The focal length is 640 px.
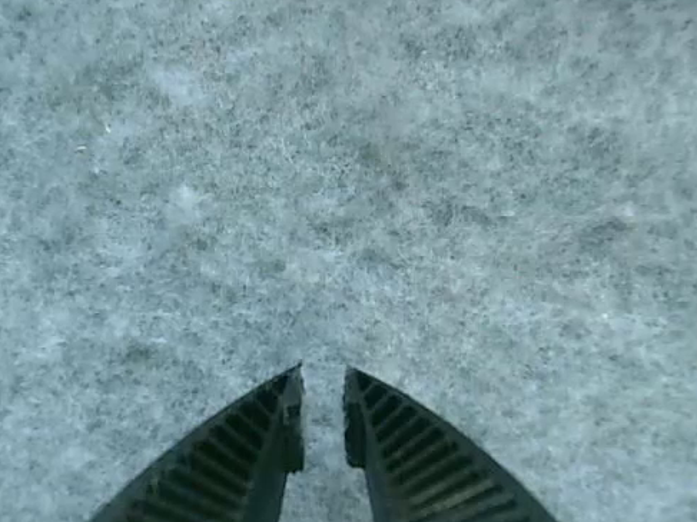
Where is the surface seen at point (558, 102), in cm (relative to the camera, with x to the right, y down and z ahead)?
(4.3, -3.2, 13.4)

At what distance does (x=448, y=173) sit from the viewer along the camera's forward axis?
0.447 ft

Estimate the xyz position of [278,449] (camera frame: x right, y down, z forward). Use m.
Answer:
(-0.012, 0.032, 0.107)

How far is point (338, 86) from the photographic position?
0.457 ft

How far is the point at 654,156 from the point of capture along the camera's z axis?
0.432ft

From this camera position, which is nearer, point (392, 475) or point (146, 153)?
point (392, 475)

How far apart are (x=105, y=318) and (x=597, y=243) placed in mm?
104

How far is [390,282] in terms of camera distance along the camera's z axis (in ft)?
0.442

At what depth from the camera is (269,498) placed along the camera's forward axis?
10.3cm

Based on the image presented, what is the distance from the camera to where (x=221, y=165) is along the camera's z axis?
0.140 metres

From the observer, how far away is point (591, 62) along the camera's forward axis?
13.4 centimetres

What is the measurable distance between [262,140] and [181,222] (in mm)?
25

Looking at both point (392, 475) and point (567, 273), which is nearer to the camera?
point (392, 475)

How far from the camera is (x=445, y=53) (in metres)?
0.137

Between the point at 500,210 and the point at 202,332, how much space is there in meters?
0.067

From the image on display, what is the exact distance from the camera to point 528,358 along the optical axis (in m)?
0.130

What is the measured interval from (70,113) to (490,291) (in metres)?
0.100

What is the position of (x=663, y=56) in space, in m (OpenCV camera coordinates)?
(0.063, -0.041, 0.132)

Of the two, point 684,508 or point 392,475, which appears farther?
point 684,508

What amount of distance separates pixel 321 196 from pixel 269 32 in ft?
0.123
